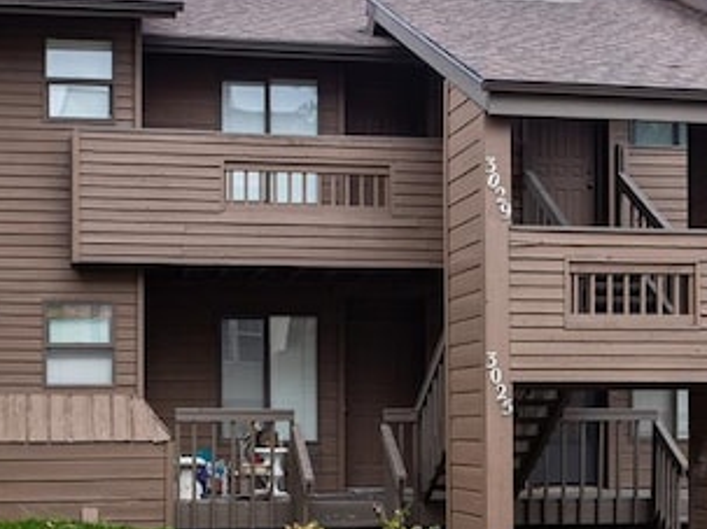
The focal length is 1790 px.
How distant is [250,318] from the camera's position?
67.9ft

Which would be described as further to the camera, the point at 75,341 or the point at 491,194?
the point at 75,341

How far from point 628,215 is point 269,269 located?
12.9 feet

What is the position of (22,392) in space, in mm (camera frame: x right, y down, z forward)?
(-3394, 1319, 18740)

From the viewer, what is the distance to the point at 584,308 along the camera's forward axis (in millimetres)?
16126

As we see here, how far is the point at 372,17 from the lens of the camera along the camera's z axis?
2022 cm

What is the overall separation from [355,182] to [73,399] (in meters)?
3.72

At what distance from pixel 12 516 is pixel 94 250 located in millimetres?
2795

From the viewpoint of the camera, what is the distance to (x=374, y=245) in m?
19.1

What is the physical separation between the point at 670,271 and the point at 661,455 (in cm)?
336

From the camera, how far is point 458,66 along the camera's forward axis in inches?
644

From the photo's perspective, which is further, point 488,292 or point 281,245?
point 281,245

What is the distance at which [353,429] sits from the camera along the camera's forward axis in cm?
2086

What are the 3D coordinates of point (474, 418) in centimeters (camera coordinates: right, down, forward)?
(109, 139, 1614)

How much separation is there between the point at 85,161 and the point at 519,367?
5461mm

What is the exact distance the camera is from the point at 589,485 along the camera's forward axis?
20.3 meters

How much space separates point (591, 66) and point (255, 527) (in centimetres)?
592

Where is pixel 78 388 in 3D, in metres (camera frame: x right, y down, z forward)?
(-2.84, 1.28, 18.81)

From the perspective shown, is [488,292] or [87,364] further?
[87,364]

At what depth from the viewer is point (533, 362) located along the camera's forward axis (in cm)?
1583

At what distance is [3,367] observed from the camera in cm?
1877
